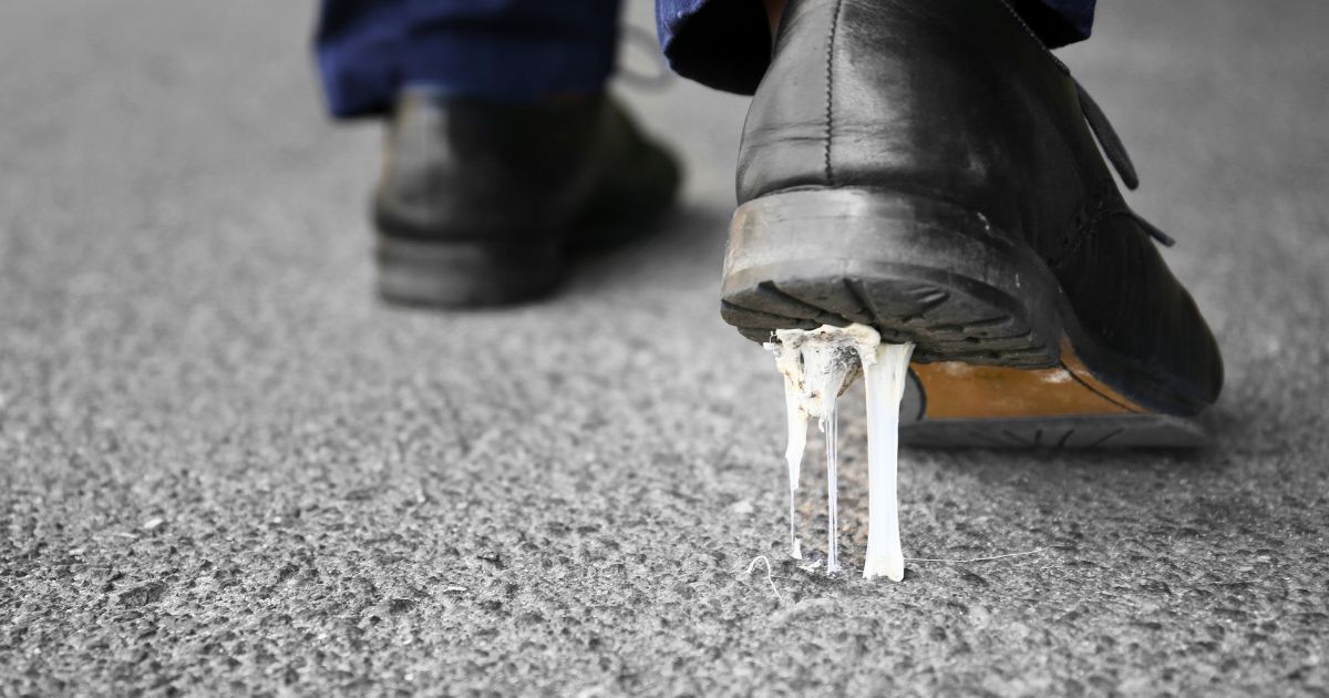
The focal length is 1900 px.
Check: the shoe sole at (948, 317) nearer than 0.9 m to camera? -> yes
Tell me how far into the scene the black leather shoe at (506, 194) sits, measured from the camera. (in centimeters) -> Depth: 77.7 cm.
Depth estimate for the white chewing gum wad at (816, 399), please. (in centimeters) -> 53.3 cm or so.
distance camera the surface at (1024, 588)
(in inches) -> 21.2 in or so.
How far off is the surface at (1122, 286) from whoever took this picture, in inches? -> It's 22.1 in away.
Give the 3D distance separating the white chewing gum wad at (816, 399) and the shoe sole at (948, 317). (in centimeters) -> 5.0 cm
